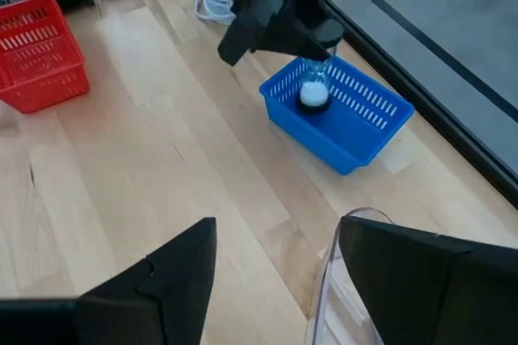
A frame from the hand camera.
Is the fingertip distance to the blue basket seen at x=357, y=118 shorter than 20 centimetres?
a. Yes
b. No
b
